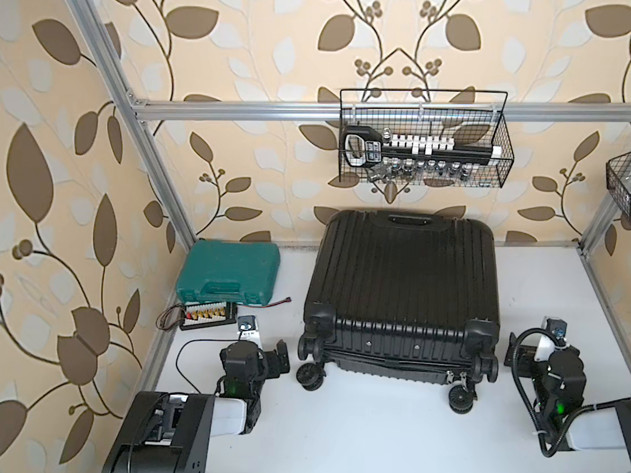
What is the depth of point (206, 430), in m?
0.502
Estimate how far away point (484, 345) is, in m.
0.804
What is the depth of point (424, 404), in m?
0.918
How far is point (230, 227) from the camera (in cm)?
123.0
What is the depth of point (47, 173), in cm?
72.9
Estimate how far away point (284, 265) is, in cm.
120.1
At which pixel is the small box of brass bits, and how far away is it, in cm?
(195, 315), 105.7 cm
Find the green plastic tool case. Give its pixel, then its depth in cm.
(209, 271), 113.4 cm
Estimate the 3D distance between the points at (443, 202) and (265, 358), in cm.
65.2
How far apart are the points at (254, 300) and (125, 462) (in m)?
0.641
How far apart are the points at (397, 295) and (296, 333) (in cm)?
33.4
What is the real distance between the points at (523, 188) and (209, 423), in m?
0.978
